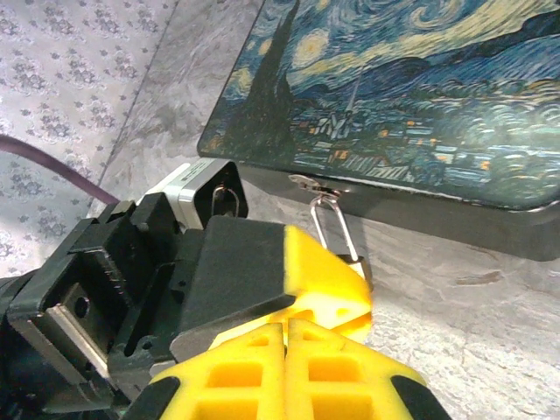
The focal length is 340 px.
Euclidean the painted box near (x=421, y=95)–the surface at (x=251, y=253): 4.4 in
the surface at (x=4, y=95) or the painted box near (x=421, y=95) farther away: The surface at (x=4, y=95)
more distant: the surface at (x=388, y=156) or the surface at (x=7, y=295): The surface at (x=388, y=156)
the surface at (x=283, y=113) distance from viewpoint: 8.9 in
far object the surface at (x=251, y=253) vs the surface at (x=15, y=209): The surface at (x=15, y=209)
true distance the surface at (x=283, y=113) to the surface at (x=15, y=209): 23.3 in
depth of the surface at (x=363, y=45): 7.9 in
